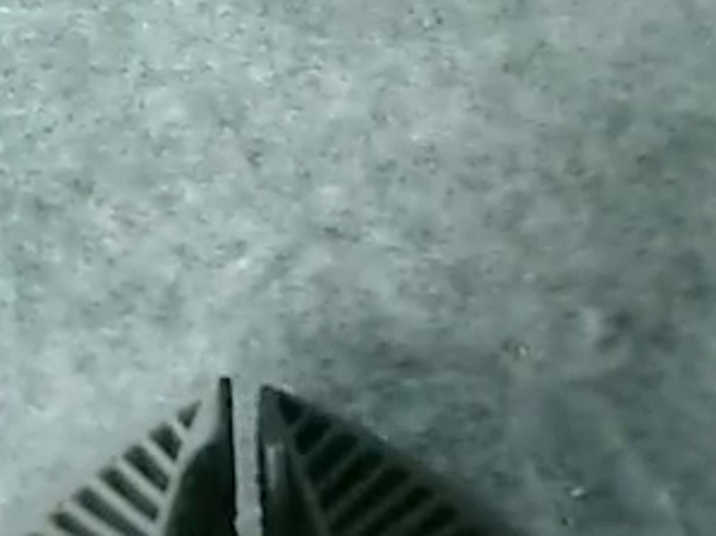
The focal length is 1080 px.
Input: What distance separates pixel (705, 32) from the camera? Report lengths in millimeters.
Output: Depth: 168 mm.
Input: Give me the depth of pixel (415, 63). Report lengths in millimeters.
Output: About 166 mm.
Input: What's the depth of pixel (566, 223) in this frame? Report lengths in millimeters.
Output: Approximately 160 mm.
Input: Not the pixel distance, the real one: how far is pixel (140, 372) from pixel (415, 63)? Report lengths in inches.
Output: Roughly 2.5 in.
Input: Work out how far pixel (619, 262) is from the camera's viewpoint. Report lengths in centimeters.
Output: 15.8 cm, roughly.
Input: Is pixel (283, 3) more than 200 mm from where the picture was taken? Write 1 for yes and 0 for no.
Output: 0
